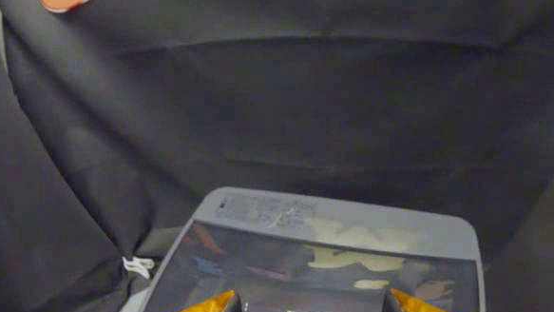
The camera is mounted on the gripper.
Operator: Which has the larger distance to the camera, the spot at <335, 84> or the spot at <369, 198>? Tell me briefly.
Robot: the spot at <369, 198>
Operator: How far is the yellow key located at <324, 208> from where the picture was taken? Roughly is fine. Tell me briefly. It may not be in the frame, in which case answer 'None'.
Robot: None
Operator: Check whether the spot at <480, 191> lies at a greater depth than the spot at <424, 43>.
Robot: yes
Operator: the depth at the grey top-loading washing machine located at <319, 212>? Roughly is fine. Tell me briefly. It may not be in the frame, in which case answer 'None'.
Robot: Close to 14 inches.
